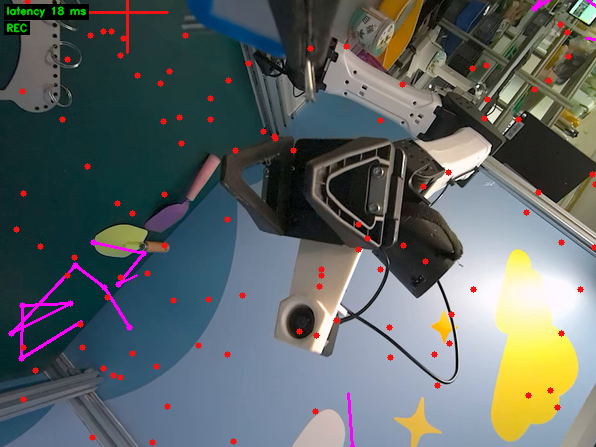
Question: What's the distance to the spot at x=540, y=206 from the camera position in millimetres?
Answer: About 725 mm.

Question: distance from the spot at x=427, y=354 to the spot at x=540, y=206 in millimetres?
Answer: About 440 mm.

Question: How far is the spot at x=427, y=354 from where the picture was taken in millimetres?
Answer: About 682 mm.

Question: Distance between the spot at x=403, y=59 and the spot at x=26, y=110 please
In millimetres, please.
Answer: About 1283 mm.

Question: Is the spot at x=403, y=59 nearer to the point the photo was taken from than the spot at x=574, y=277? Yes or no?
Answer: No.

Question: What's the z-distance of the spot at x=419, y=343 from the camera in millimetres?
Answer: About 690 mm.

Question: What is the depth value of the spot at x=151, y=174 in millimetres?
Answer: About 563 mm.

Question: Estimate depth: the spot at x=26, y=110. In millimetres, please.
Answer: About 352 mm.

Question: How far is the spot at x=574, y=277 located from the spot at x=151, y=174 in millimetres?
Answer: About 954 mm.

